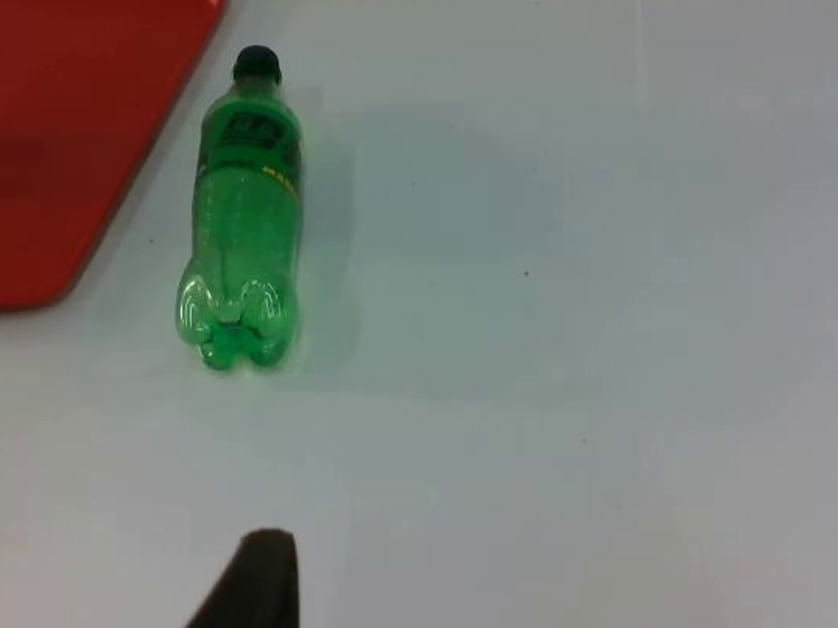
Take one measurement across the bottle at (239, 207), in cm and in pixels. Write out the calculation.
Physical span ≈ 6.0 cm
Edges: (193, 205), (302, 210)
Apparent span = sqrt((302 - 193)^2 + (210 - 205)^2) = 109 px
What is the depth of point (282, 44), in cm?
69.0
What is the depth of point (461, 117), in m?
0.622
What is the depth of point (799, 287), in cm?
50.9
